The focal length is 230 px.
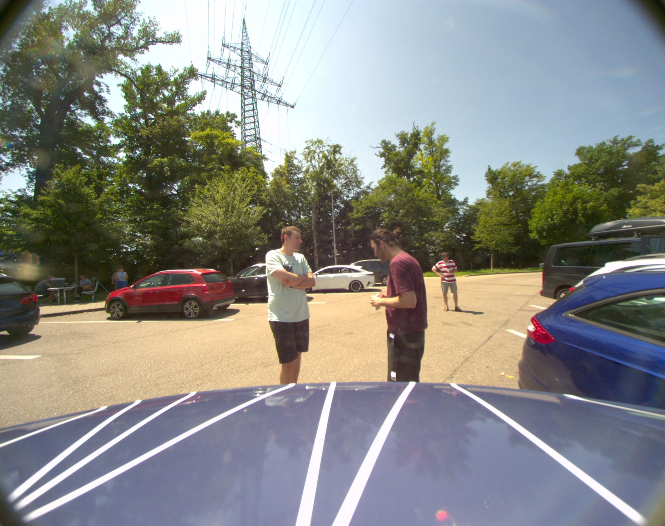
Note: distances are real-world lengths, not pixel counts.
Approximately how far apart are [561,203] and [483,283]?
18.6 meters

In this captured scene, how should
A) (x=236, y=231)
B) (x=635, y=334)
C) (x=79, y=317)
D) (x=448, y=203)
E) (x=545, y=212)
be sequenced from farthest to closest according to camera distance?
(x=448, y=203) → (x=545, y=212) → (x=236, y=231) → (x=79, y=317) → (x=635, y=334)

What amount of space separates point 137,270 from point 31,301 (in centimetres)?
1608

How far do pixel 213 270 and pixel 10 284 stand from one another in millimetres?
16868

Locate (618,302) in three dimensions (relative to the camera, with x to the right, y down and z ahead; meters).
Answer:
(1.83, 0.24, 1.50)

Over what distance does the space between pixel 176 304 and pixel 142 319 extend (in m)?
1.97

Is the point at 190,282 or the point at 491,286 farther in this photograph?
the point at 491,286

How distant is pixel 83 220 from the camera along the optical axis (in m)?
11.7

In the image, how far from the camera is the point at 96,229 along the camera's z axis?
12.0 metres

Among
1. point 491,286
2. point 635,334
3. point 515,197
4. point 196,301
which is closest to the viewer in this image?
point 635,334

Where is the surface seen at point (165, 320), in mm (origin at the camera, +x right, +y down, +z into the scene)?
(-5456, 1761, 7553)

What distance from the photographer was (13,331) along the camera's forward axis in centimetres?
512

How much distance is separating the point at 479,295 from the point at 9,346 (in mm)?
15059

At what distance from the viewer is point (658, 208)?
13450 millimetres

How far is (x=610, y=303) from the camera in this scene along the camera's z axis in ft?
5.01

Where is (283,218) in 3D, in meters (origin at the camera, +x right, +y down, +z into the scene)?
(-5.36, -5.08, 24.99)

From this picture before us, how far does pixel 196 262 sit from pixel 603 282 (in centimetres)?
2411

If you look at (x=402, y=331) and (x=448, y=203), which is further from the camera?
(x=448, y=203)

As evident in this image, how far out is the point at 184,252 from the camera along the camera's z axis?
67.2 ft

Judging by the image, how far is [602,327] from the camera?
1438 millimetres

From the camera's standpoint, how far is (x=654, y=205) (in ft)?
45.2

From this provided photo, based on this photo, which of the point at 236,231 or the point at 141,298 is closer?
the point at 141,298

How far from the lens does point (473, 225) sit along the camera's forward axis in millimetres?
34352
